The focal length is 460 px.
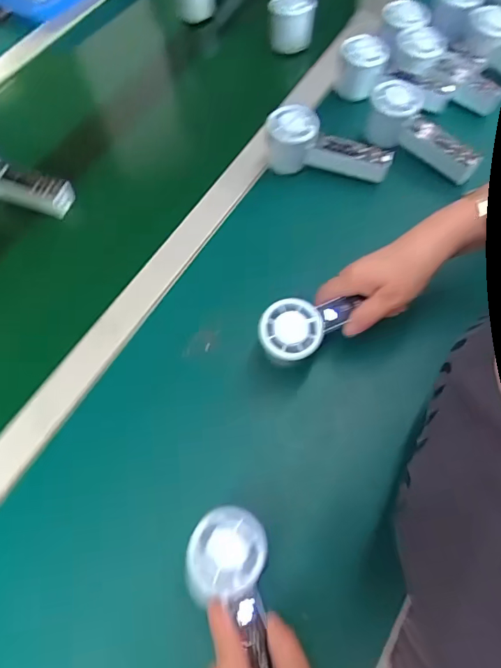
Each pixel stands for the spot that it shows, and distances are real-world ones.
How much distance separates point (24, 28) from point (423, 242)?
31.09 inches

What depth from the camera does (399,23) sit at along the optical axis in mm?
650

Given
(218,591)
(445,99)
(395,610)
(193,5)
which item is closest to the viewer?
(218,591)

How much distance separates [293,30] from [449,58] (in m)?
0.24

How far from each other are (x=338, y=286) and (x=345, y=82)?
1.213 ft

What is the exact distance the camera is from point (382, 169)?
0.58 metres

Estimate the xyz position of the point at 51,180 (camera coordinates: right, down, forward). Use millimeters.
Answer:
(-246, -190, 572)

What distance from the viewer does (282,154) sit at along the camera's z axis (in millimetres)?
593

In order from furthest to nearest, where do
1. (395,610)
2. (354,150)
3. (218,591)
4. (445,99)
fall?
(445,99)
(354,150)
(395,610)
(218,591)

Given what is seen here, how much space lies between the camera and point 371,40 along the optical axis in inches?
24.53

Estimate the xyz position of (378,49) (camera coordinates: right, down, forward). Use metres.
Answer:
(0.173, -0.384, 0.623)

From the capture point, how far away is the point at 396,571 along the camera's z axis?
0.42 meters

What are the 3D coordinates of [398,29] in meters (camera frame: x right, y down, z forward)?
(0.205, -0.424, 0.643)

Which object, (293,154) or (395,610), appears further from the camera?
(293,154)

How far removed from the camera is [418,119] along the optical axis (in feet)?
1.90

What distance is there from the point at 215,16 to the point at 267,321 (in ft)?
2.23

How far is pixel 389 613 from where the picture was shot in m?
0.40

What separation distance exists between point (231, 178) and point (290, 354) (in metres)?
0.29

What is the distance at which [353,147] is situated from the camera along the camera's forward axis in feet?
1.88

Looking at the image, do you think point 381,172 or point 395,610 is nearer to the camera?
point 395,610

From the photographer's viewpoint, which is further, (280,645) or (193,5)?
(193,5)

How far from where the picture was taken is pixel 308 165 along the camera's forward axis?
0.59m

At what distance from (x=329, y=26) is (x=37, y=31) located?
743 mm
